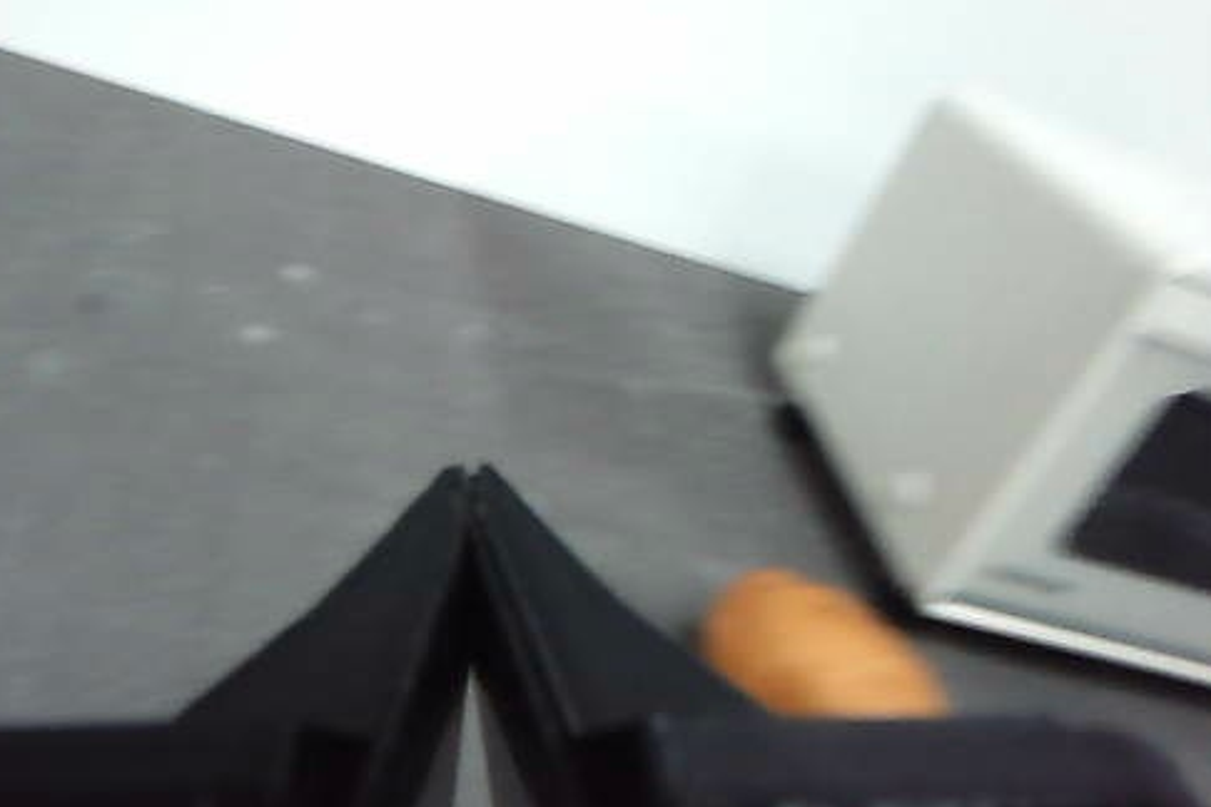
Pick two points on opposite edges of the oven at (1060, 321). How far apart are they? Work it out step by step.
True size ≈ 22.4 cm
Edge pixels: (984, 629), (1103, 153)
Apparent size = √((1103 - 984)² + (629 - 153)²) = 491 px
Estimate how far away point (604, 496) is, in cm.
52.3
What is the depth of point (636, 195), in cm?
81.0
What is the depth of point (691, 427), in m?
0.612
